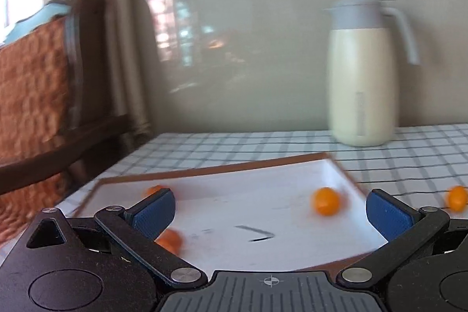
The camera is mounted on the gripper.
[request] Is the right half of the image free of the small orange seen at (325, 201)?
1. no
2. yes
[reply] 1. no
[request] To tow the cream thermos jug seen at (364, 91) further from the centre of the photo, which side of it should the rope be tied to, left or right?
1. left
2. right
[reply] 2. right
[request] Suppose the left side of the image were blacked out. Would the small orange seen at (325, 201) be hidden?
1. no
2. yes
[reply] 1. no
